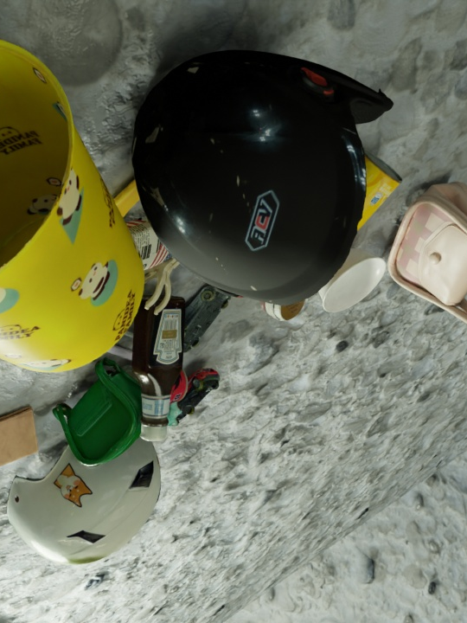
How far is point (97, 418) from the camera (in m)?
1.098
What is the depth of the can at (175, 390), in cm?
119.6
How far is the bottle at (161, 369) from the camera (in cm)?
107.3
